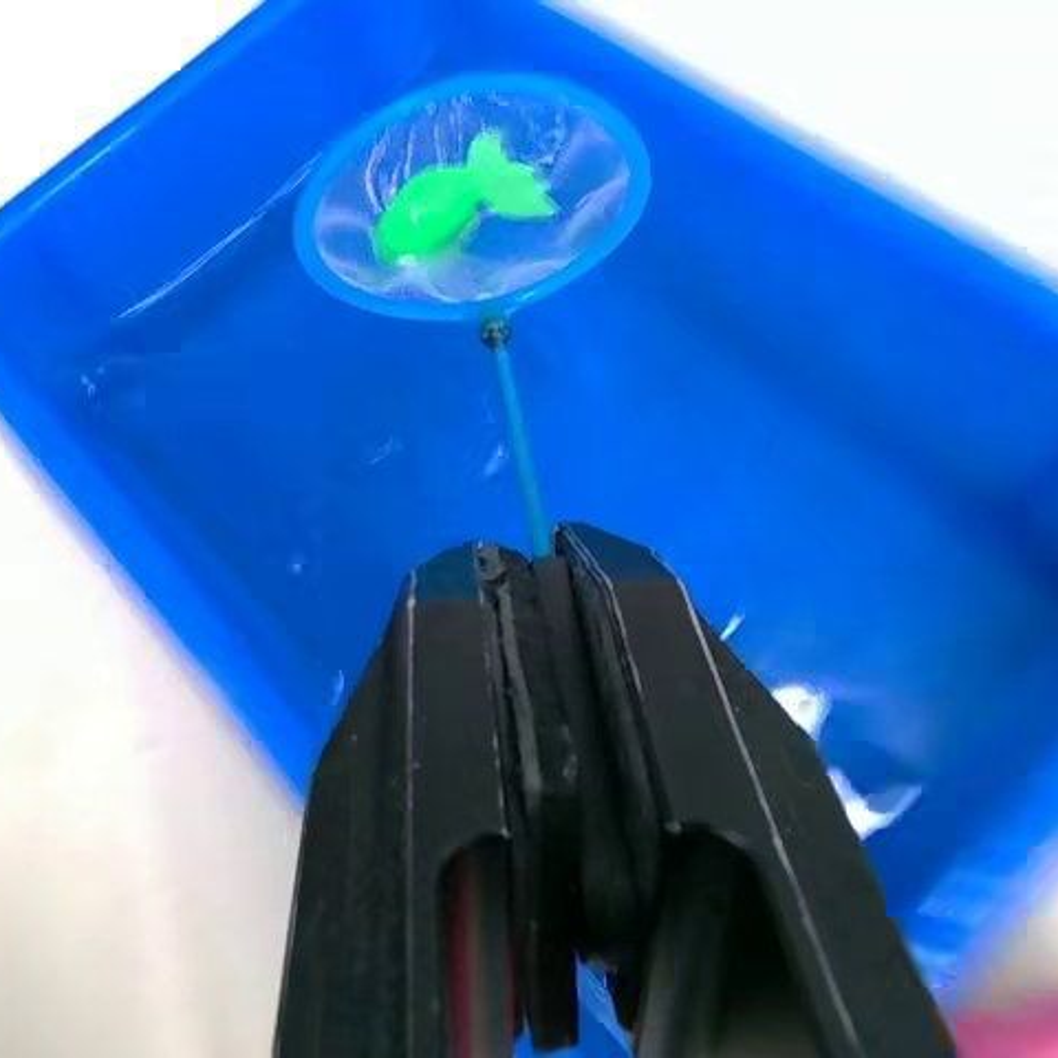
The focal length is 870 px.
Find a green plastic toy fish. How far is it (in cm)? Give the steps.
Location: (430, 219)
Opposite edges: (380, 218), (531, 169)
Span in the image = √((531 - 380)² + (218 - 169)²) = 159 px
Real span ≈ 3.6 cm
Distance from the camera = focal length × real span / span in the image = 870 × 3.6 / 159 = 19.7 cm
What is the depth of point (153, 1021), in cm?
23.4
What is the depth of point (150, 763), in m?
0.267
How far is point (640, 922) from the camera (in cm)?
5.9
